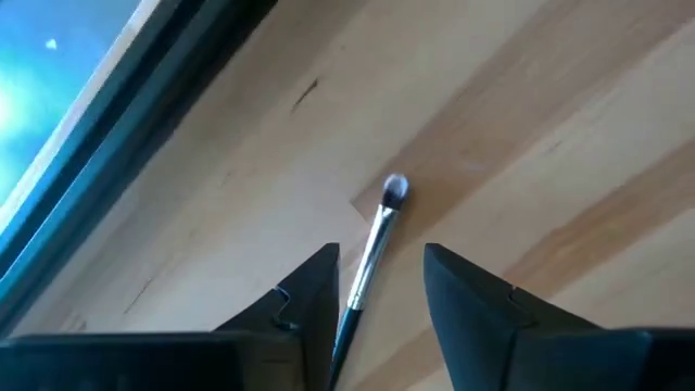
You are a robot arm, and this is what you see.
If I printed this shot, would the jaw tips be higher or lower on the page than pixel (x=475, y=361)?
higher
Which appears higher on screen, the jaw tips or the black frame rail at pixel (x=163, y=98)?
the black frame rail at pixel (x=163, y=98)
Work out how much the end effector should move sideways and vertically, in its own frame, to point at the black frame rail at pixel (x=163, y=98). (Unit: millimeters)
left by 84, up by 44
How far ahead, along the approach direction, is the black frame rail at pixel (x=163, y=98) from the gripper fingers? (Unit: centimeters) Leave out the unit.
4.5
